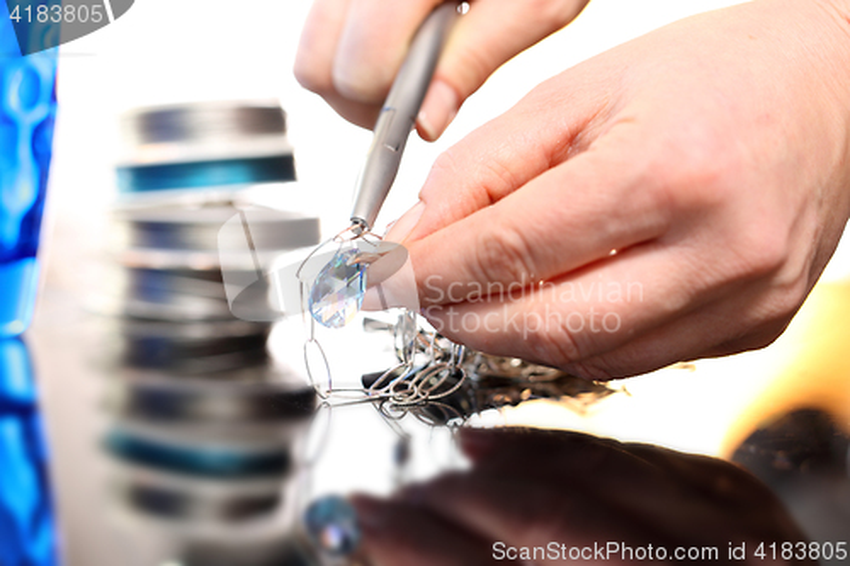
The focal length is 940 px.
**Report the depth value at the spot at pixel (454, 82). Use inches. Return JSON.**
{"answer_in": 12.0}

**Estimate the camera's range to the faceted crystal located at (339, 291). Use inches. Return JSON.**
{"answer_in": 9.1}

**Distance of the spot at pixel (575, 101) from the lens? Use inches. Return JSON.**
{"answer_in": 8.8}

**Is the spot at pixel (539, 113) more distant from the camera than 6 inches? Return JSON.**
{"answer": true}

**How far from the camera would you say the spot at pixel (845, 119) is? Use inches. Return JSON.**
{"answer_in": 8.8}

